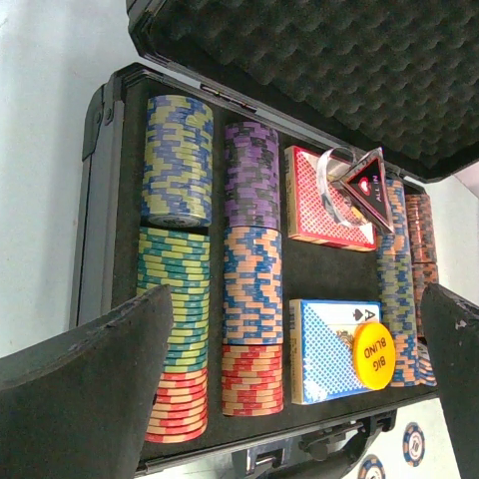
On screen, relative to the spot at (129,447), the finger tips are higher.
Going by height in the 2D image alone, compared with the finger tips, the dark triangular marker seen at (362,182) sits higher.
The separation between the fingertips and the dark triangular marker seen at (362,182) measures 19.2 centimeters.
